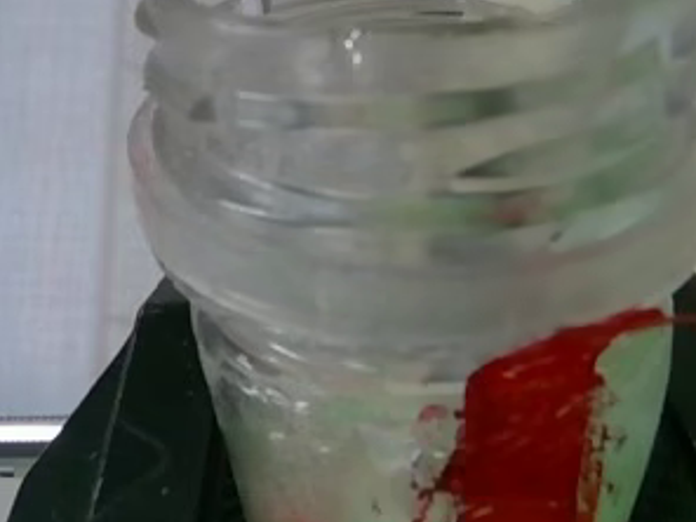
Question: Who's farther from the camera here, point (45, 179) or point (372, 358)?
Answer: Point (45, 179)

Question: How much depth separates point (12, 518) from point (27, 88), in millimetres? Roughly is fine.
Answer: Approximately 644 mm

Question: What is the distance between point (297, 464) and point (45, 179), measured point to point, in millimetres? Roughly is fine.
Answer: Approximately 680 mm

